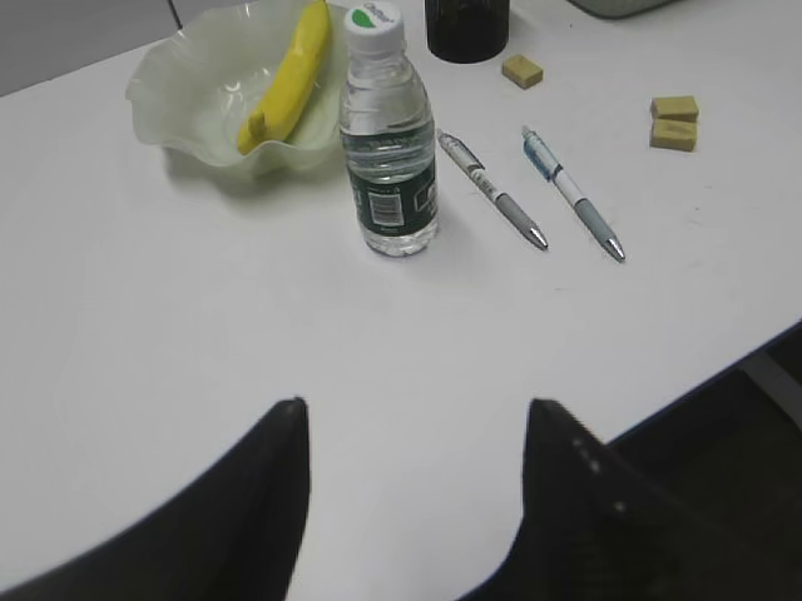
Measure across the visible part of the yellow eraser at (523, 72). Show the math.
Physical span ≈ 3.5 cm
Opposite edges: (506, 60), (537, 82)
Span in pixels = √((537 - 506)² + (82 - 60)²) = 38 px
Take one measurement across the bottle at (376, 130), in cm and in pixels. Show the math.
Physical span ≈ 5.4 cm
Opposite edges: (342, 137), (431, 120)
Span in pixels = √((431 - 342)² + (137 - 120)²) = 91 px
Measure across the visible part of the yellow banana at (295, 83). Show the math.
Physical span ≈ 3.0 cm
Opposite edges: (277, 73), (310, 91)
Span in pixels = √((310 - 277)² + (91 - 73)²) = 38 px
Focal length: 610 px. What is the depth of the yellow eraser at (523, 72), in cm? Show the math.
Distance from the camera = focal length · physical span / span in pixels = 610 · 3.5 / 38 = 56.2 cm
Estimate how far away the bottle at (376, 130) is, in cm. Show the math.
Distance from the camera = focal length · physical span / span in pixels = 610 · 5.4 / 91 = 36.2 cm
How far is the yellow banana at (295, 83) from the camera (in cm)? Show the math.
Distance from the camera = focal length · physical span / span in pixels = 610 · 3.0 / 38 = 48.2 cm
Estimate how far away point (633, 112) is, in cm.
51.4
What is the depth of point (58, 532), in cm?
34.5
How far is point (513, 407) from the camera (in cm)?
36.8
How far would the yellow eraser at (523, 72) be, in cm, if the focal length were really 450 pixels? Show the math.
Distance from the camera = focal length · physical span / span in pixels = 450 · 3.5 / 38 = 41.4 cm
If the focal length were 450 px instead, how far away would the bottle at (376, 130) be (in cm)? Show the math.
Distance from the camera = focal length · physical span / span in pixels = 450 · 5.4 / 91 = 26.7 cm
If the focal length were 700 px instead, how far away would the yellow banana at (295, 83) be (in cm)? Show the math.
Distance from the camera = focal length · physical span / span in pixels = 700 · 3.0 / 38 = 55.3 cm
